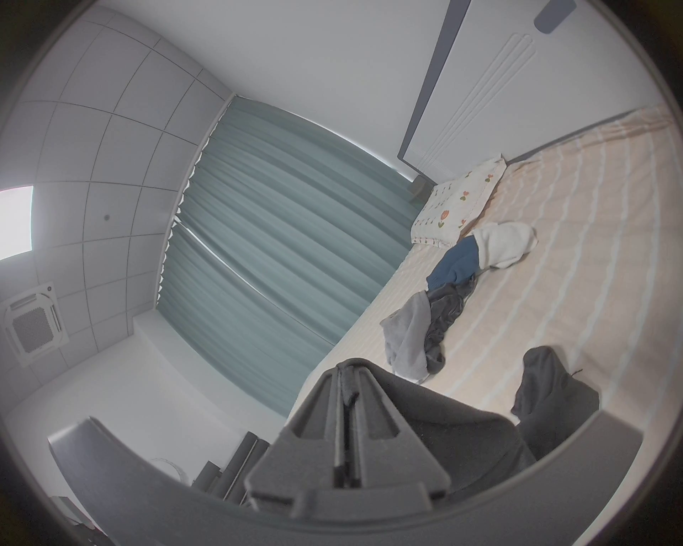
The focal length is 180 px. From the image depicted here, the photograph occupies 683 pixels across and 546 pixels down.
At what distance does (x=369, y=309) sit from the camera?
4.229 ft

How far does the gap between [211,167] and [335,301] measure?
6.693ft

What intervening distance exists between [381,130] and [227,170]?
5.329 feet

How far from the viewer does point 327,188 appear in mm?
1551

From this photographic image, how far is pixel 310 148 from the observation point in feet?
4.898

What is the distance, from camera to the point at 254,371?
6.893ft

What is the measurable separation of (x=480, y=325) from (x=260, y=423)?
9.573 feet

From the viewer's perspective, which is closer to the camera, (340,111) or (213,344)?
(340,111)

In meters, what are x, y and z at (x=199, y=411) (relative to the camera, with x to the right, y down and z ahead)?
(-1.979, 1.924, 1.791)

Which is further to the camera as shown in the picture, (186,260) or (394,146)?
(186,260)

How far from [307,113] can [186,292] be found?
2.545 meters

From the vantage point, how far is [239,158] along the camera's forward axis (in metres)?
1.584

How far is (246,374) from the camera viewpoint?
83.93 inches

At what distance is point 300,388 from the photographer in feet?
6.728

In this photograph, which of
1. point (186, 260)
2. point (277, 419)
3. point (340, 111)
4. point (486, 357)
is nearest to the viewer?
point (486, 357)

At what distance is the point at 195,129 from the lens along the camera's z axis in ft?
4.452

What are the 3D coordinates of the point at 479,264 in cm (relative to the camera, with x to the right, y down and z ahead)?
(33.1, -2.0, 37.7)

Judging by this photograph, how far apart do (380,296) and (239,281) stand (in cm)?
150.2

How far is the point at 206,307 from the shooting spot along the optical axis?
2.010m

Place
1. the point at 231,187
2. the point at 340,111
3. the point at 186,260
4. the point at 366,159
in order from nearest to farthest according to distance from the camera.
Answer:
the point at 340,111 → the point at 366,159 → the point at 231,187 → the point at 186,260

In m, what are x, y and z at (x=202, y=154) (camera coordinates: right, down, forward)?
(-1.637, -1.406, 1.624)

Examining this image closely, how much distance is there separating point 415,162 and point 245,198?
157.8 cm

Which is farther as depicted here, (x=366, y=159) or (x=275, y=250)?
(x=275, y=250)
